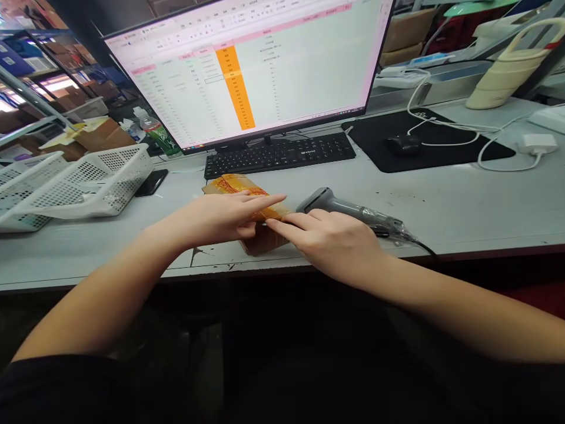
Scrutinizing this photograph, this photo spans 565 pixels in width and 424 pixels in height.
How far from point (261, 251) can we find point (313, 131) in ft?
1.984

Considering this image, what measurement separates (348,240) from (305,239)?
4.2 centimetres

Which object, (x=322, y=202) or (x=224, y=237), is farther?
(x=322, y=202)

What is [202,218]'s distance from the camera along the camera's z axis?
191 millimetres

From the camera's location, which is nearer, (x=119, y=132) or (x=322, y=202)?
(x=322, y=202)

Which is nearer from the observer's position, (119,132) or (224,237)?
(224,237)

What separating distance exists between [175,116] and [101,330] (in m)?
0.574

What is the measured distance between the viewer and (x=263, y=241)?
13.02 inches

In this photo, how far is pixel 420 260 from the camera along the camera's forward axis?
0.360m

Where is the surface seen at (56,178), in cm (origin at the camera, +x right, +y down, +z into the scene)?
(-81.5, -16.1, 52.8)

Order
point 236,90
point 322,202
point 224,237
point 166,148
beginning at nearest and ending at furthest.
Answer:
point 224,237 < point 322,202 < point 236,90 < point 166,148

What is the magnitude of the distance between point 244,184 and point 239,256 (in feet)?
0.613

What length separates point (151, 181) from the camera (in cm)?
61.9

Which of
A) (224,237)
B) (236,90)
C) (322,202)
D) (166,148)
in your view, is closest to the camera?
(224,237)

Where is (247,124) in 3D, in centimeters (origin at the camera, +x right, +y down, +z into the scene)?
(-9.8, -32.2, 50.6)

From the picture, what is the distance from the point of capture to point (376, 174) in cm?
49.1

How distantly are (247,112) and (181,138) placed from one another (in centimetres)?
21.2

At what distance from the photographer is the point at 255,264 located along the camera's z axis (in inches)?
13.74

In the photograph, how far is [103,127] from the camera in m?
0.664

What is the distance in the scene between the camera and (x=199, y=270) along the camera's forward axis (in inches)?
13.46

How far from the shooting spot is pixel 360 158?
54.4 centimetres

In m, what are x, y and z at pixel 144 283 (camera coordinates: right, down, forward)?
(-0.151, 0.105, 0.181)

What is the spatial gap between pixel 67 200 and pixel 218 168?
0.595 m
